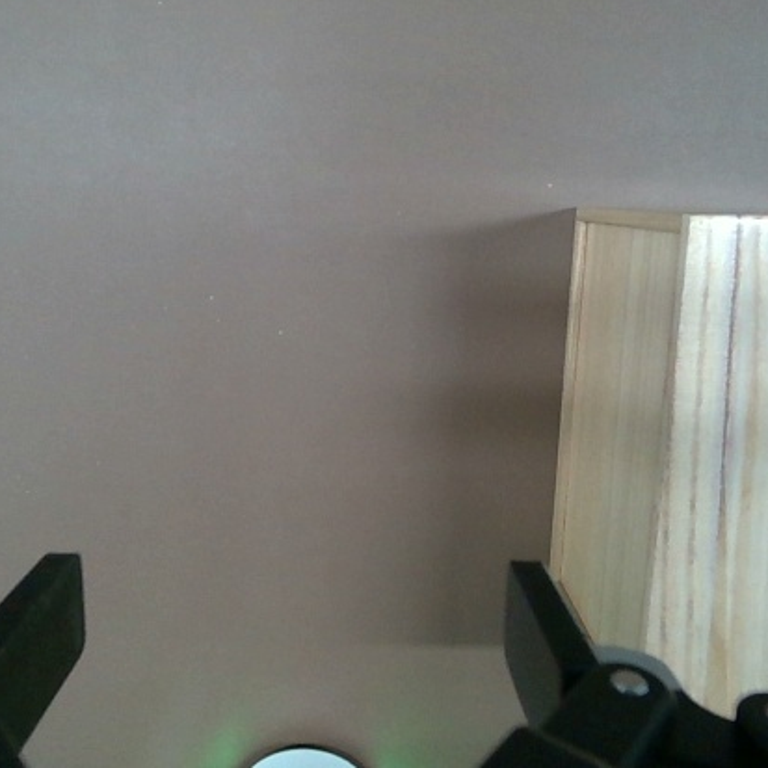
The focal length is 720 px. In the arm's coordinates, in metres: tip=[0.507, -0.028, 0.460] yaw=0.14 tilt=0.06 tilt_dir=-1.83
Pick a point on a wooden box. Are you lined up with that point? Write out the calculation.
Wooden box: at (741, 506)
Spot straight below the gripper: (340, 326)
Error right in the image: about 0.242 m
Error up in the image: about -0.084 m
Image right, in the arm's axes = (cos(yaw), sin(yaw)) = (cos(0.14), sin(0.14)) = (0.990, 0.140)
Image up, in the arm's axes = (-sin(yaw), cos(yaw)) = (-0.140, 0.990)
Move = error right * image right + error up * image up = 0.242 * (0.990, 0.140) + (-0.084) * (-0.140, 0.990) = (0.251, -0.049) m
Target = tip + move = (0.507, -0.028) + (0.251, -0.049) = (0.758, -0.077) m
Length of the move = sqrt(0.251^2 + (-0.049)^2) = 0.256 m
Lined up (within 0.02 m)? 0.256 >= 0.02, so no
